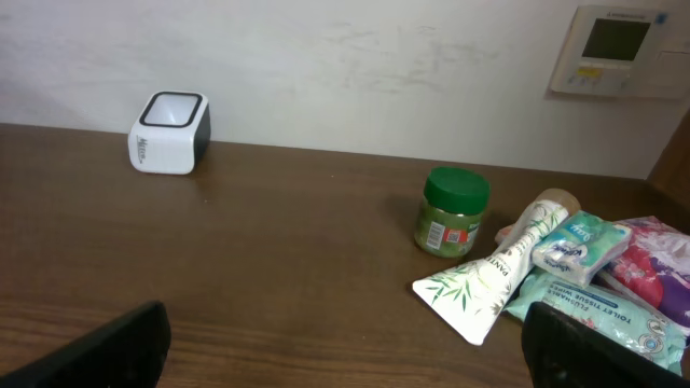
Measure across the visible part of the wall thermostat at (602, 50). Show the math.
Actual span ≈ 14.8 cm
Edges: (564, 47), (658, 55)
Span in pixels = sqrt((658 - 564)^2 + (55 - 47)^2) = 94 px
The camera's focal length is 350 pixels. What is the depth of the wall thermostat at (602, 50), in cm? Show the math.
Distance from the camera = focal length * actual span / span in pixels = 350 * 14.8 / 94 = 55.1 cm
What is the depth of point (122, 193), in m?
0.456
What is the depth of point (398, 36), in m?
0.544
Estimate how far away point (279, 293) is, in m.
0.329
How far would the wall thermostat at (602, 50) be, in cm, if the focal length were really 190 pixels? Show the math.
Distance from the camera = focal length * actual span / span in pixels = 190 * 14.8 / 94 = 29.9 cm
